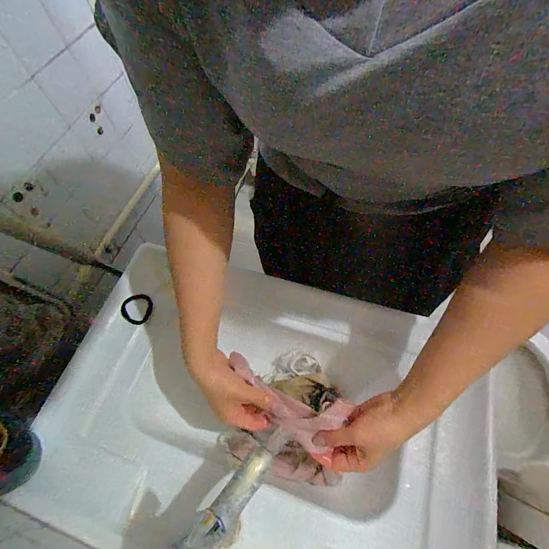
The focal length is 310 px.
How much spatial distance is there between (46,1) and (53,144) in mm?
254

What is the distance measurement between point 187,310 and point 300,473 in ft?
0.953

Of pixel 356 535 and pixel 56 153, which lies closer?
pixel 356 535

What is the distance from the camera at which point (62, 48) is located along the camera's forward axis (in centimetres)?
62.9

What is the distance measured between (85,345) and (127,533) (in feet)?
0.857

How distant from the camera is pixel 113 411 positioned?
0.454 m

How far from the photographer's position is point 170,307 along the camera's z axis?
1.776 ft

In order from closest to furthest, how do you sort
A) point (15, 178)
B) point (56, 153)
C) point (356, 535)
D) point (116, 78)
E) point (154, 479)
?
point (356, 535)
point (154, 479)
point (15, 178)
point (56, 153)
point (116, 78)

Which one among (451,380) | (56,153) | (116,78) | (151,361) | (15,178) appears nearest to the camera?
(451,380)

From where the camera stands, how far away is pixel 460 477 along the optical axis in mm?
388

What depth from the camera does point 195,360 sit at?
0.384 m

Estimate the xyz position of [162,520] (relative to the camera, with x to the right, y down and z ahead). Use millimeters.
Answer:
(-144, 317, 399)

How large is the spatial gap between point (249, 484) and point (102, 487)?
0.227 metres

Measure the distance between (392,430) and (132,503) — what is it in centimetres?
34.2

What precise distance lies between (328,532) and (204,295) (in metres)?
0.333

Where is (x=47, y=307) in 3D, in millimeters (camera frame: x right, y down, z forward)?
(-317, 46, 434)

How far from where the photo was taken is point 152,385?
0.493 metres

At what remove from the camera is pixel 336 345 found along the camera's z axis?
51.5 cm

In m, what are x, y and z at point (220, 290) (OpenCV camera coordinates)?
(-0.068, 0.020, 0.392)

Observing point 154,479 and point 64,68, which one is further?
point 64,68

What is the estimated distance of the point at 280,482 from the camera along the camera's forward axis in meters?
0.443

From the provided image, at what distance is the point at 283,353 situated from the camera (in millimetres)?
528

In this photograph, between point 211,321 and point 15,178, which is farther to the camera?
point 15,178
